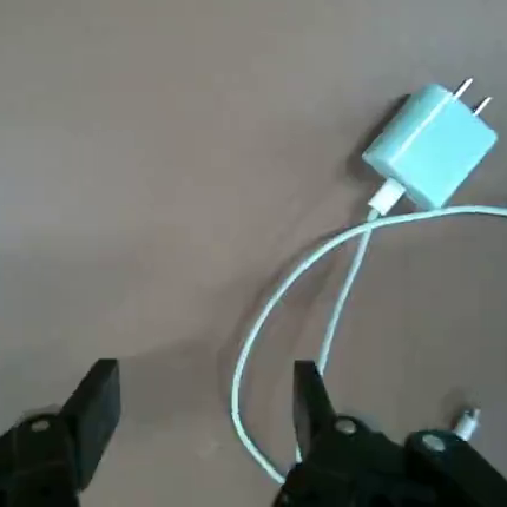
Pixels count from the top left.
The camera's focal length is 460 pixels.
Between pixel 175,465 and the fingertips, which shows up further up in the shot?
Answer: the fingertips
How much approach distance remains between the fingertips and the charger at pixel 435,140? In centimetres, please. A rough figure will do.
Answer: 6
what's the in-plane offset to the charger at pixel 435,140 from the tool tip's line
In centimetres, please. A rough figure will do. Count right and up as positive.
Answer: [10, 8]
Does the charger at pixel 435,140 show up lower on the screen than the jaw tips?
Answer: no
